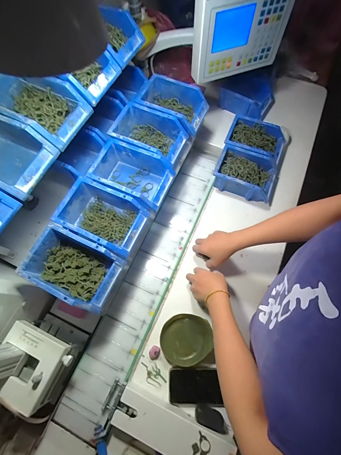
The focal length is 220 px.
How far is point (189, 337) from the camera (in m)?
0.542
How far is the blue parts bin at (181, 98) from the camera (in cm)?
63.3
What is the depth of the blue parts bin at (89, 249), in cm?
47.4
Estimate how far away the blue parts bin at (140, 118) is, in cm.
59.4
